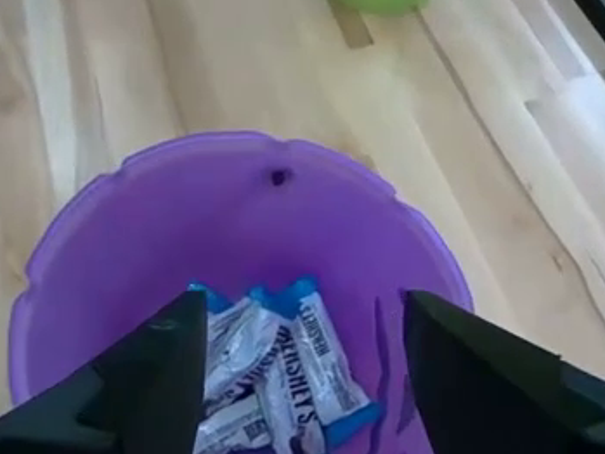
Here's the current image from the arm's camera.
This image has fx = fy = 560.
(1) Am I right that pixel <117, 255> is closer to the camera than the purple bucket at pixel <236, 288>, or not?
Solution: yes
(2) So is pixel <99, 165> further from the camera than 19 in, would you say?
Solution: no
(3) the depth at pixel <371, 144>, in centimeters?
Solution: 41.4 cm
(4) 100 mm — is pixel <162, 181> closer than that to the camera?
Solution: no
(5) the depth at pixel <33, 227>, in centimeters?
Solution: 36.3 cm
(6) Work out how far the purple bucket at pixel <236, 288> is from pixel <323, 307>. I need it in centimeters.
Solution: 5.3 cm
